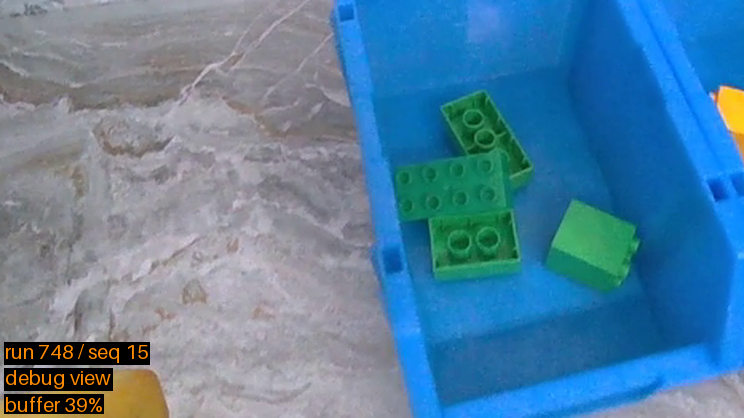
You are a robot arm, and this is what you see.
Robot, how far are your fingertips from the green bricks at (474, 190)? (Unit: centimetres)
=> roughly 25.8 cm
